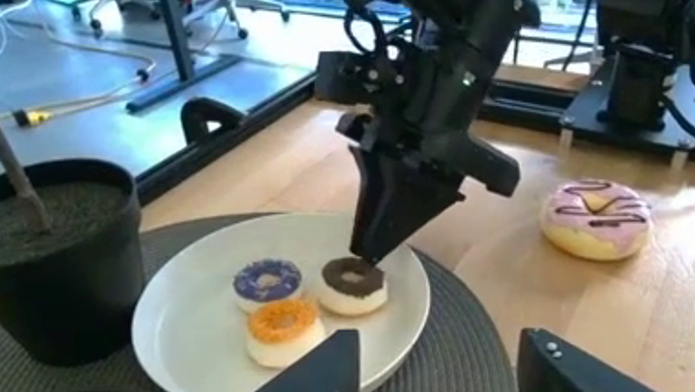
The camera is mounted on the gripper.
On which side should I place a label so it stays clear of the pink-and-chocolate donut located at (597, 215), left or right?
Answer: left
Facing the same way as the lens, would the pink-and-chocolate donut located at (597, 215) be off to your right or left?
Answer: right
